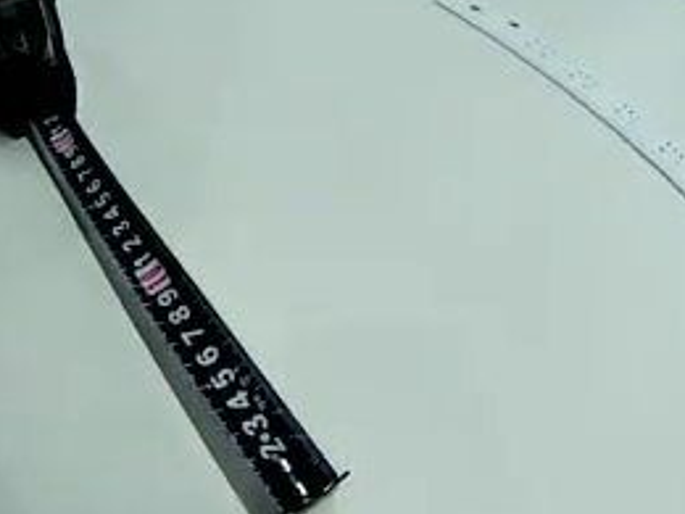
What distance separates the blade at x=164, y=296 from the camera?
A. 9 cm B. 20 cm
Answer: B.
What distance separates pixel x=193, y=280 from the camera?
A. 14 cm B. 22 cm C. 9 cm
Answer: B.
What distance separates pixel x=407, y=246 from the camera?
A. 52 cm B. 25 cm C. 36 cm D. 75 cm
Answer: B.
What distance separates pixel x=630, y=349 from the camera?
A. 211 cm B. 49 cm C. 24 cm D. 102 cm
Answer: C.
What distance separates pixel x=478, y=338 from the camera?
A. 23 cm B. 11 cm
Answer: A.
